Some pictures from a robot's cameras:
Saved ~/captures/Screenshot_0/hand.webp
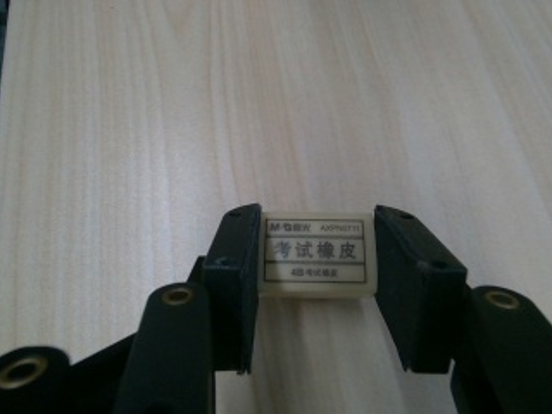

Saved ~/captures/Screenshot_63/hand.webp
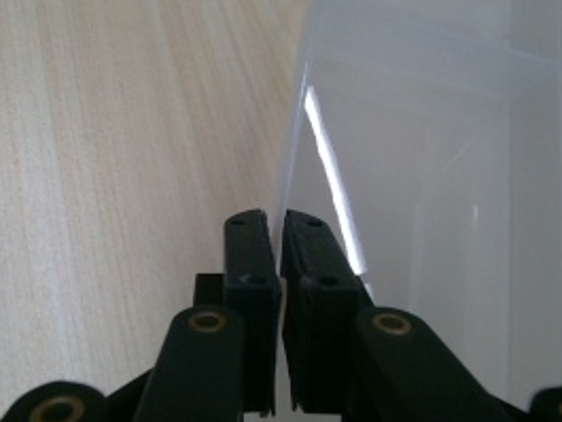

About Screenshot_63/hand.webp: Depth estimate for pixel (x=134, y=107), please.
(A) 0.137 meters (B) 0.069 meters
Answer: (A) 0.137 meters
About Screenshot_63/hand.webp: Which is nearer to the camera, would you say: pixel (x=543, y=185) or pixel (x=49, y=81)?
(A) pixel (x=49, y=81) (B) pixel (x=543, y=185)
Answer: (A) pixel (x=49, y=81)
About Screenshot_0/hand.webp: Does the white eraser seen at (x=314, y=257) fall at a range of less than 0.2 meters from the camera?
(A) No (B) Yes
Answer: (B) Yes
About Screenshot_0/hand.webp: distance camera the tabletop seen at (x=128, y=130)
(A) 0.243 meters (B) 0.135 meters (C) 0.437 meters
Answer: (B) 0.135 meters
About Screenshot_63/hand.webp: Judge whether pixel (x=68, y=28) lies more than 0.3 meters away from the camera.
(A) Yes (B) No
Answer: (B) No
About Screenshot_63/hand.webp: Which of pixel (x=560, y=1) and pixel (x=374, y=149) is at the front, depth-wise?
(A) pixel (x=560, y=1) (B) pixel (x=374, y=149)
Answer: (B) pixel (x=374, y=149)
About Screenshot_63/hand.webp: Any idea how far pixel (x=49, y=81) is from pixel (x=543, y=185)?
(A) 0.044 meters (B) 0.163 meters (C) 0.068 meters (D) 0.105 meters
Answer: (B) 0.163 meters
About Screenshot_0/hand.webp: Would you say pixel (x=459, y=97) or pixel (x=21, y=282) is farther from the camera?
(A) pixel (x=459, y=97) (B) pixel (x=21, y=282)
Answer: (A) pixel (x=459, y=97)
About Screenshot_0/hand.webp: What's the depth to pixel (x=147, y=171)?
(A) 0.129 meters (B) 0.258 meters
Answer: (A) 0.129 meters
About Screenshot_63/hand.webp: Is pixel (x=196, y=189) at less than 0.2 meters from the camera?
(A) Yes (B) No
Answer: (A) Yes
